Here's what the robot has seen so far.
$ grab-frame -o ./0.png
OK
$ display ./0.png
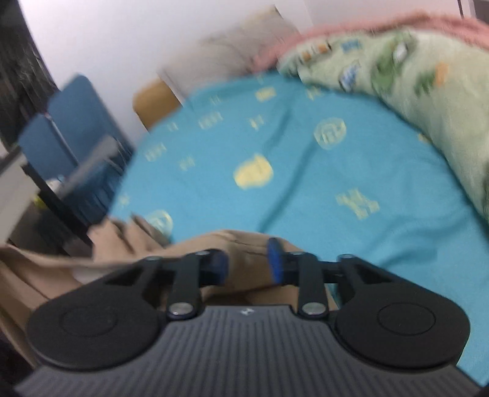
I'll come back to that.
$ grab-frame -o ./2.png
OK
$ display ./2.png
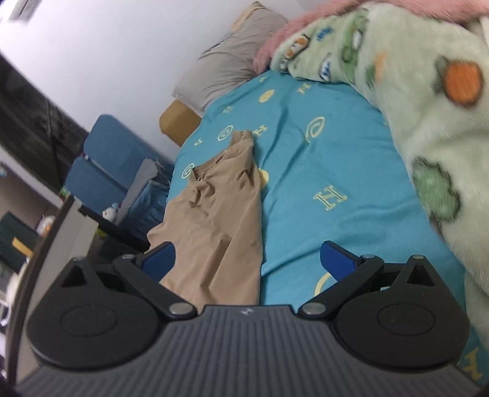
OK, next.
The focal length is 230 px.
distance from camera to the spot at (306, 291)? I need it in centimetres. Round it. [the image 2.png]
26 cm

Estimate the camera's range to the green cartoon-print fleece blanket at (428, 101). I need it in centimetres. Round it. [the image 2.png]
15 cm

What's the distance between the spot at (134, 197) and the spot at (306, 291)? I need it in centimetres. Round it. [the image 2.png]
117 cm

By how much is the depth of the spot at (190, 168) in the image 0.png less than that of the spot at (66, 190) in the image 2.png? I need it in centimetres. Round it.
101 cm

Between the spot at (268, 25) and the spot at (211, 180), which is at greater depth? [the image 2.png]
the spot at (268, 25)

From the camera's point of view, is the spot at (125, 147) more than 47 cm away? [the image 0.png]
yep

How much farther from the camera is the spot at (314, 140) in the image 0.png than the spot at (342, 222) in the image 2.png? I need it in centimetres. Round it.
12 cm

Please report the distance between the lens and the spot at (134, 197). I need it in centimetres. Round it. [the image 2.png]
118 cm

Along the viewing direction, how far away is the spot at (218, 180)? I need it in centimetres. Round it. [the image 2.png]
54 cm

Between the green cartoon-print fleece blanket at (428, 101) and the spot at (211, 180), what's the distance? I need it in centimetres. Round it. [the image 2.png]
51 cm

